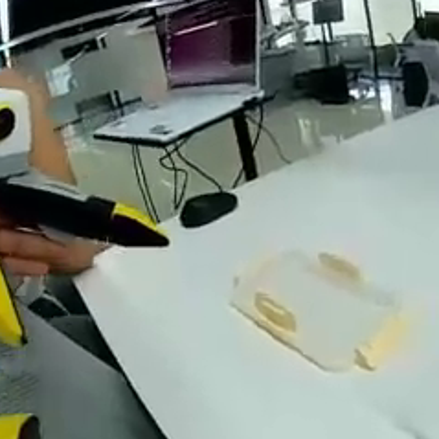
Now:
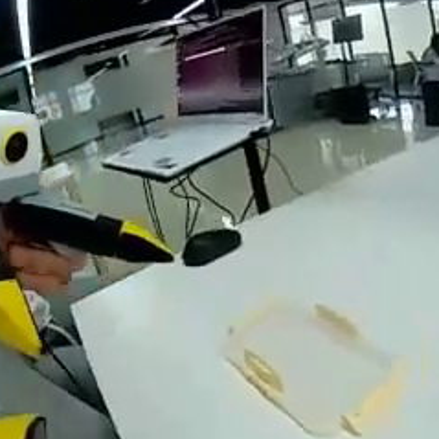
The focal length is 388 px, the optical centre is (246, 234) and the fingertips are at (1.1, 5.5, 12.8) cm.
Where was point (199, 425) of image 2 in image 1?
[213, 368]
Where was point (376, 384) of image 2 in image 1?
[383, 321]
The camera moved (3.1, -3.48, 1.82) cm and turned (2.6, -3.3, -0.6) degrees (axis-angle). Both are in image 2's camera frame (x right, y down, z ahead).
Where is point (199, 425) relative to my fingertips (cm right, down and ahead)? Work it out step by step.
Same point in image 1: (213, 368)
Lens distortion: too large to triangulate
Depth: about 32.6 cm
Right of the camera: about -4.3 cm
Down from the camera: about 17.6 cm
From the fingertips = (right, down, depth) - fingertips = (-4.3, 17.6, 32.6) - (1.1, 5.5, 12.8) = (-5.4, 12.1, 19.8) cm
Between the fingers? no
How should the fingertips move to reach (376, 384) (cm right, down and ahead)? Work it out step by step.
Same point in image 1: (383, 321)
Lens distortion: too large to triangulate
Depth: about 32.5 cm
Right of the camera: about 12.0 cm
Down from the camera: about 13.8 cm
From the fingertips = (right, down, depth) - fingertips = (12.0, 13.8, 32.5) - (1.1, 5.5, 12.8) = (10.9, 8.3, 19.7) cm
Between the fingers? no
